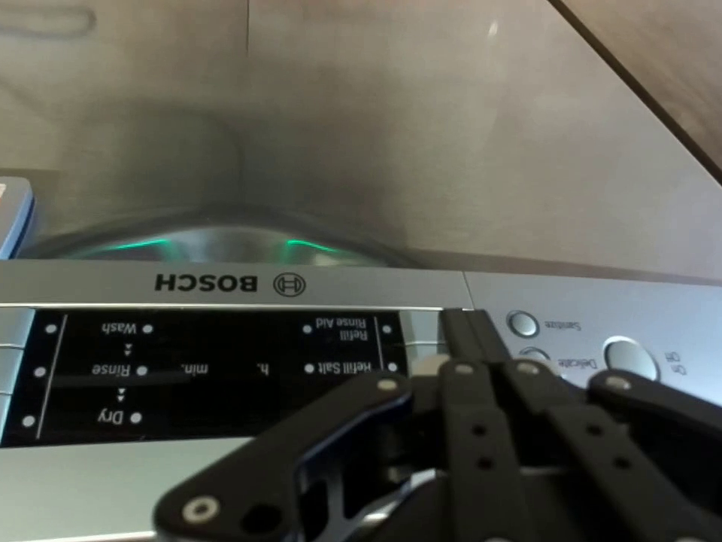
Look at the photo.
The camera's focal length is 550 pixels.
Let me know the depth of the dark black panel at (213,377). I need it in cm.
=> Approximately 17.6 cm.
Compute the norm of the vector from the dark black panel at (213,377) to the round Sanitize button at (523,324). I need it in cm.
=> Approximately 11.6 cm.
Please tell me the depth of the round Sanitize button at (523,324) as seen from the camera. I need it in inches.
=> Approximately 8.3 in.
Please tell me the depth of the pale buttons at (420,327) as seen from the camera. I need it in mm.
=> Approximately 202 mm.
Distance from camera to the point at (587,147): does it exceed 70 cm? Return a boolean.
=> False
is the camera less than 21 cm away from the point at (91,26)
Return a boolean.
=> False
